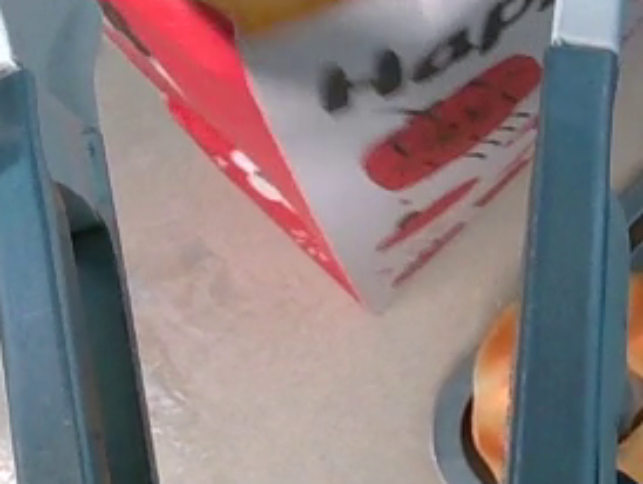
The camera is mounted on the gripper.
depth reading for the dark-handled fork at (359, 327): Not in view.
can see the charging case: No.
